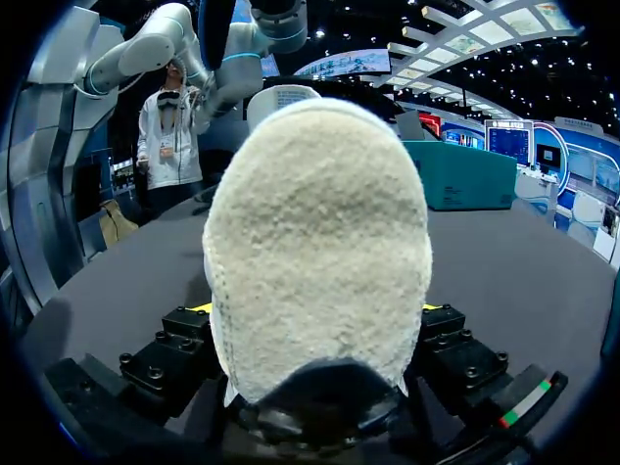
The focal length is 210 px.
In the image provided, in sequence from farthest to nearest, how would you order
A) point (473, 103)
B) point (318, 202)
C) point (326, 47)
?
point (473, 103) → point (326, 47) → point (318, 202)

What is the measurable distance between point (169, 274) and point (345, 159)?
22.7cm

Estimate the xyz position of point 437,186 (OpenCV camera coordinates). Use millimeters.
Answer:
(255, -90, 353)

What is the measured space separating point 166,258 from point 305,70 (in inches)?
241.84

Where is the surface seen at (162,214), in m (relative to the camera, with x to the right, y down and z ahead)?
(-0.352, -0.038, 0.403)

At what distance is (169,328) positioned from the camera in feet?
0.210

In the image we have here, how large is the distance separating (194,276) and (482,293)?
0.939 feet

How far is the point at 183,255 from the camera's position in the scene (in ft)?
0.767

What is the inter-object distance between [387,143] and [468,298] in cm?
17.0

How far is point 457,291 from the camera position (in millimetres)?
149

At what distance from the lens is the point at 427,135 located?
2.391m

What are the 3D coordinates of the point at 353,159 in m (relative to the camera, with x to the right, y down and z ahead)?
(0.011, -0.018, 0.048)

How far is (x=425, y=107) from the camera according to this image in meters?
4.926

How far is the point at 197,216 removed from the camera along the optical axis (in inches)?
14.86

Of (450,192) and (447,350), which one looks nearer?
(447,350)

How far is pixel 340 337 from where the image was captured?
0.049 meters

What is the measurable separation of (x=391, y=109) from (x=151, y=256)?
2.949 meters

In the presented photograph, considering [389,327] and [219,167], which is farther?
[219,167]

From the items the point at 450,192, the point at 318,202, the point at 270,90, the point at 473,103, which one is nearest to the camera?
the point at 318,202

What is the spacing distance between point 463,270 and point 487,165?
330 millimetres

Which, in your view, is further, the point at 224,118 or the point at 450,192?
the point at 224,118

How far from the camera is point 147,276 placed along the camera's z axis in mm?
182

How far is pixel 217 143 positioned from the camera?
2.257 m
